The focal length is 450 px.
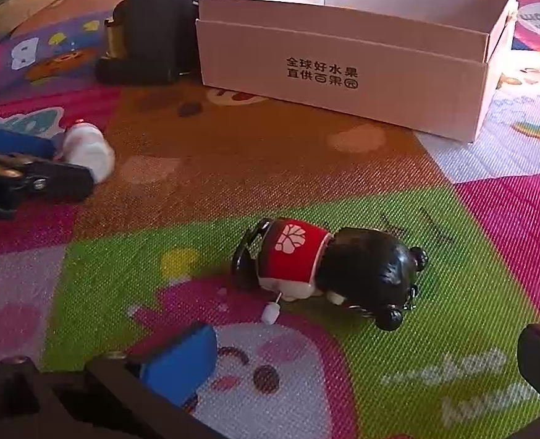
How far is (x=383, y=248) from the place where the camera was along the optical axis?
147 mm

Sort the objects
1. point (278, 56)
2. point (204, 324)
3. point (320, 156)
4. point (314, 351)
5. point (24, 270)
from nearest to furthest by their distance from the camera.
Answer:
1. point (204, 324)
2. point (314, 351)
3. point (24, 270)
4. point (320, 156)
5. point (278, 56)

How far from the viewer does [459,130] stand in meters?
0.244

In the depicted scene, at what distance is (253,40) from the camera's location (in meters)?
0.281

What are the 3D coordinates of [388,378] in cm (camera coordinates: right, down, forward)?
(3.7, 5.2, 14.0)

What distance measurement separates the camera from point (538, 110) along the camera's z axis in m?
0.271

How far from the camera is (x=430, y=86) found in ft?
0.784

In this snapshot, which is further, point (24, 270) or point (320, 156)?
point (320, 156)

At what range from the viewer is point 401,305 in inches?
5.65

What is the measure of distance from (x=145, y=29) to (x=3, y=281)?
0.222 metres

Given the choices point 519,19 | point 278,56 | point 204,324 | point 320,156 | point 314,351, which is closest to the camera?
point 204,324

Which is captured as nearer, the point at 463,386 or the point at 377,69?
the point at 463,386

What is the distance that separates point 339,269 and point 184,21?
0.256 meters

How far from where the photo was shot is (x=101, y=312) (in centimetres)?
17.4

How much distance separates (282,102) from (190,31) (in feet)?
0.327

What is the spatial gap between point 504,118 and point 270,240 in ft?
0.643

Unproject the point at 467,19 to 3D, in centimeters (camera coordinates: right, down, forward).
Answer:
(16.9, -18.1, 35.7)

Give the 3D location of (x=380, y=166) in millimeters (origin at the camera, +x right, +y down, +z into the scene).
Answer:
(57, -28, 233)

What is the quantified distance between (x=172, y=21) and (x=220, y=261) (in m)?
0.216

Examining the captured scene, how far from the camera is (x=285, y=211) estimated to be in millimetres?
212

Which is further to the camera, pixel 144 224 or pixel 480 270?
pixel 144 224

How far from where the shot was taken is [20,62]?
1.496 ft

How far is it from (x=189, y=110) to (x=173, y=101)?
23 mm
